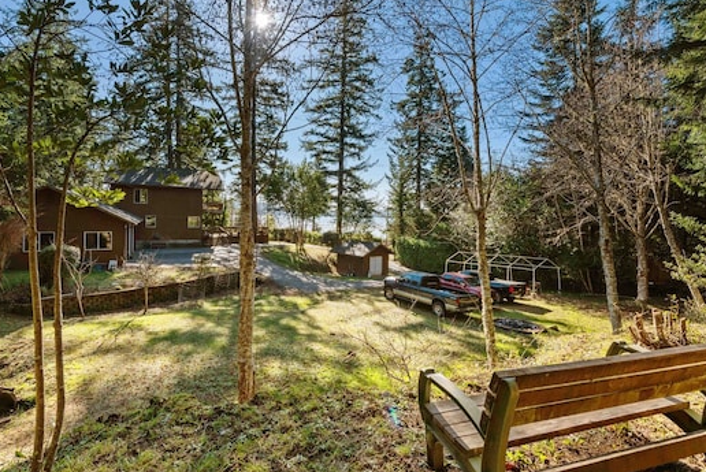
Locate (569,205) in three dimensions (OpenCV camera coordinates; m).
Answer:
(9.47, -1.37, 16.44)

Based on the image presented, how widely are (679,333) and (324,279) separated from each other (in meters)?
14.8

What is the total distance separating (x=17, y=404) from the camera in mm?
5230

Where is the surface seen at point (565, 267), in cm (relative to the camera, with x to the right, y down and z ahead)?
(960, 139, 1712)

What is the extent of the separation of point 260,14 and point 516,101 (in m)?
4.43

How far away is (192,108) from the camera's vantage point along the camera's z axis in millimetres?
2928

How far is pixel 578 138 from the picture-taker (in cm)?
846

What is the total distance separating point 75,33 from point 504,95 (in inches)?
228

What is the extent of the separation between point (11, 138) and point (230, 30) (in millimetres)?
2504

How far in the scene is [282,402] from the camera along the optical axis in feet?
13.8

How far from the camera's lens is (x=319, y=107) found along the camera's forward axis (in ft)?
77.9

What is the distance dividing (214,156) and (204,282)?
1228cm

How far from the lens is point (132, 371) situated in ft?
21.2

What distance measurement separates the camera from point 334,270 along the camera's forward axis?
21872 mm

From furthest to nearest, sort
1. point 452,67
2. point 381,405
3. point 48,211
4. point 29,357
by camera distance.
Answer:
point 48,211, point 29,357, point 452,67, point 381,405

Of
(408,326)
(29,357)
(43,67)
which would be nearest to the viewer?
(43,67)

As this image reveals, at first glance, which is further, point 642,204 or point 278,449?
point 642,204

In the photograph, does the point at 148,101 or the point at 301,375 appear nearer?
the point at 148,101

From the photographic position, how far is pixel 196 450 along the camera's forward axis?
311cm

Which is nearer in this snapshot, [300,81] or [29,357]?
[300,81]

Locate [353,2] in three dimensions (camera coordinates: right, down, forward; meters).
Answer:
(-0.01, -2.77, 4.09)

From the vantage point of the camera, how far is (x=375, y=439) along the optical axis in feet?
10.5

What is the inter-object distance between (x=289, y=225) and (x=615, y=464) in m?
31.2
